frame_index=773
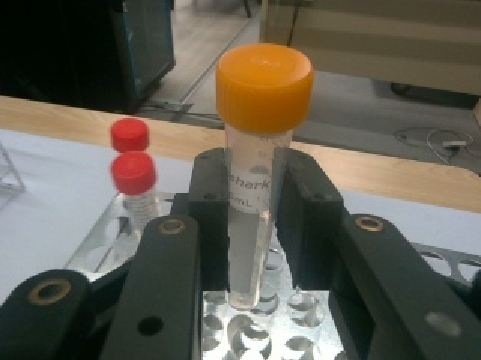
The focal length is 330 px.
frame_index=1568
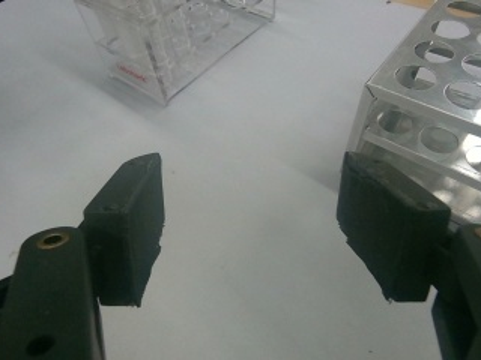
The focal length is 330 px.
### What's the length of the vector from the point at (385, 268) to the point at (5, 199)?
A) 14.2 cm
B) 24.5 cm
B

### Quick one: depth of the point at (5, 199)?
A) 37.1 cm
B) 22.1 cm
B

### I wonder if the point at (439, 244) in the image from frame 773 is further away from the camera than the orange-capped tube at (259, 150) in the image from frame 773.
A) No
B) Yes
B

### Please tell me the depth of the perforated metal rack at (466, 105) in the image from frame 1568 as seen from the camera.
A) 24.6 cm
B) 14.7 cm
B

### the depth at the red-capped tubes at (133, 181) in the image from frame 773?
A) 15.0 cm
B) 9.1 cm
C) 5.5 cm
A

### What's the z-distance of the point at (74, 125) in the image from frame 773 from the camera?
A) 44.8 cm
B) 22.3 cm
A

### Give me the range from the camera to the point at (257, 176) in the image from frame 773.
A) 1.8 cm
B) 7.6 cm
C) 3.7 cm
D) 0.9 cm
B

